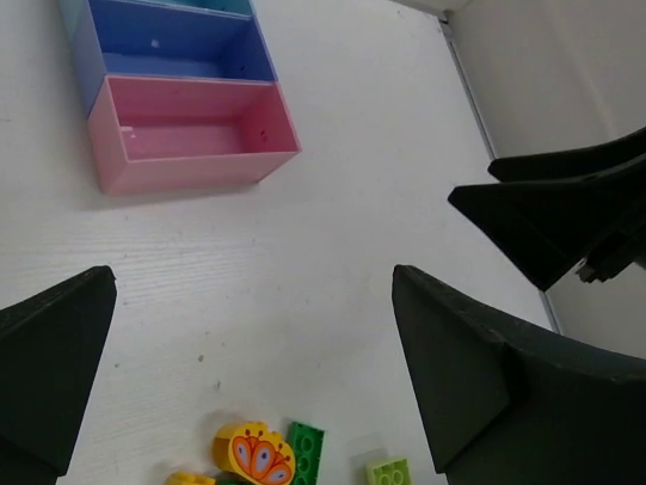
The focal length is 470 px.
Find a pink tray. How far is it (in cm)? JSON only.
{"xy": [162, 134], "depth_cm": 44.4}
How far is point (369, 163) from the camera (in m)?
0.60
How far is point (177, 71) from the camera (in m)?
0.48
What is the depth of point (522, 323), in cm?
9.5
